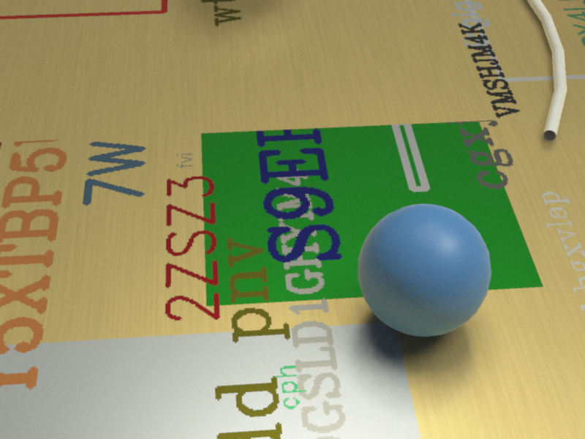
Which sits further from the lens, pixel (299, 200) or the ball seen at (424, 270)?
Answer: pixel (299, 200)
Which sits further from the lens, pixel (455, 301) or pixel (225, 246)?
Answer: pixel (225, 246)
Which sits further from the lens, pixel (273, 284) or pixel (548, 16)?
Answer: pixel (548, 16)
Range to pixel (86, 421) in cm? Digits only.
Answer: 29.3
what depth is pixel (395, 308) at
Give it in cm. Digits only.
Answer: 29.8
